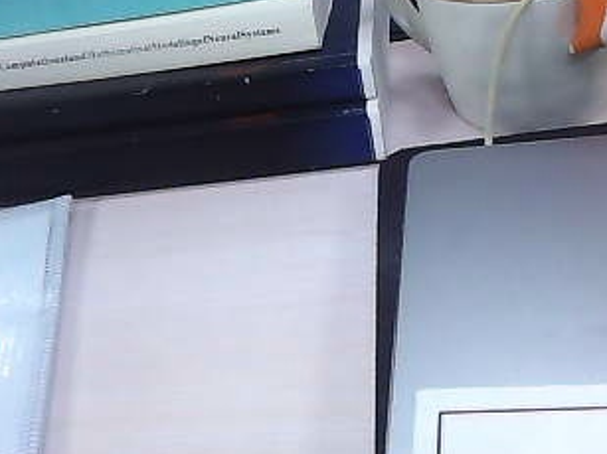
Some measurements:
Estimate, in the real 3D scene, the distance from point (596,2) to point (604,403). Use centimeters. It comes to 17.5 centimeters.
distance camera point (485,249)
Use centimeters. Looks like 31.4 centimeters.
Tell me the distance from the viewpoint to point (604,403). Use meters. The depth is 0.252 meters.
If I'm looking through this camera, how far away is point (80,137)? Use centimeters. 43.9 centimeters, roughly.
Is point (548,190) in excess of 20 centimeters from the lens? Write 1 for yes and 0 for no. 1
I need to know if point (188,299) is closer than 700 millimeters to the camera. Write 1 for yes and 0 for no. 1
